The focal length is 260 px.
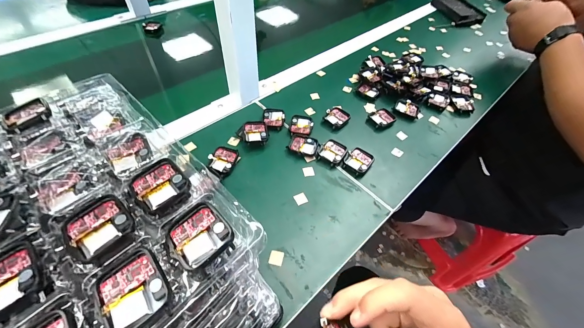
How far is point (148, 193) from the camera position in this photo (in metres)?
0.20

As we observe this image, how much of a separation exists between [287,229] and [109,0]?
2.751 feet

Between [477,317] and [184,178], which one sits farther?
[477,317]

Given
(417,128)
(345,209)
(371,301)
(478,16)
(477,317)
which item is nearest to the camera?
(371,301)

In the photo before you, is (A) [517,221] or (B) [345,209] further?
(A) [517,221]

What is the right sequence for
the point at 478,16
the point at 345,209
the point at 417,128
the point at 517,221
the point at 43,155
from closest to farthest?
the point at 43,155 → the point at 345,209 → the point at 417,128 → the point at 517,221 → the point at 478,16

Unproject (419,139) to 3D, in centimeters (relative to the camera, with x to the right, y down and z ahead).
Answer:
(21.4, -4.1, 43.9)

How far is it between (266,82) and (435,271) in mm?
986

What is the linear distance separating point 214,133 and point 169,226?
0.870ft

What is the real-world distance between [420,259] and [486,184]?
22.76 inches

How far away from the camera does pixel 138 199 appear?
0.19 meters

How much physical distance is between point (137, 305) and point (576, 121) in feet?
2.08

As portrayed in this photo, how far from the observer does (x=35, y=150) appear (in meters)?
0.23

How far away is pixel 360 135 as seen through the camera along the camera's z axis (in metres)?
0.44

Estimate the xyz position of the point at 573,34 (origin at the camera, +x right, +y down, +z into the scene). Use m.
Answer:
(0.497, -0.229, 0.460)

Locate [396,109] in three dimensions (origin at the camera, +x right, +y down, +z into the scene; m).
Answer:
(0.188, -0.098, 0.471)

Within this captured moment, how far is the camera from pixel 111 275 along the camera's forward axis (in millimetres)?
163

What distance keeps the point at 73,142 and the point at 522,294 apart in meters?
1.43

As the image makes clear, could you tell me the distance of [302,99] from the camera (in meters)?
0.49

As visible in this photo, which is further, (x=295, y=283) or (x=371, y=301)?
(x=295, y=283)

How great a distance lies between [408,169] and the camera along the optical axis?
0.40m

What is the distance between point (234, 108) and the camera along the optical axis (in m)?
0.46

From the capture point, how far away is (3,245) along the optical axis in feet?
0.56
